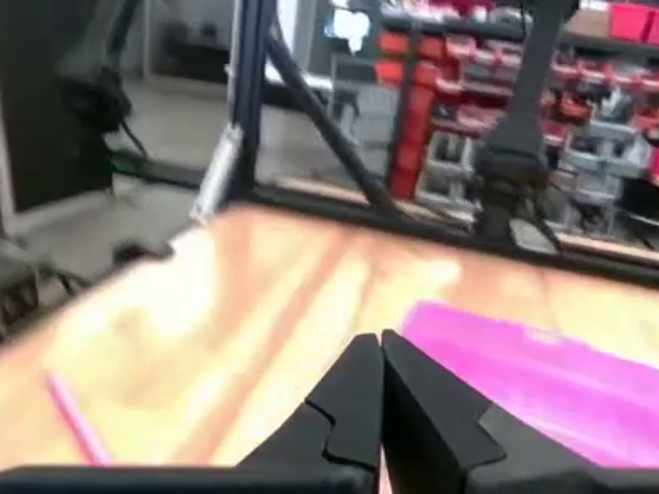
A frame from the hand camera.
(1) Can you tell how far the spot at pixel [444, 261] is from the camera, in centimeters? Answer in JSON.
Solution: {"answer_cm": 67.5}
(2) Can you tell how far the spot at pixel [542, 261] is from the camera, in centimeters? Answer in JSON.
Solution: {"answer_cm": 71.2}
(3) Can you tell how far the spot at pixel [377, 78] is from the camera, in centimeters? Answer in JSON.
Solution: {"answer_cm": 263.4}
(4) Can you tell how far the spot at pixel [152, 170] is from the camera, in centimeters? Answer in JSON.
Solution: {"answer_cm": 82.6}
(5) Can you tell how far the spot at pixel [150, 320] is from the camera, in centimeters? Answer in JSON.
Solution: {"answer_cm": 45.0}
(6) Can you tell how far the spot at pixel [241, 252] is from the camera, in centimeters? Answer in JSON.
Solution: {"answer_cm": 61.3}
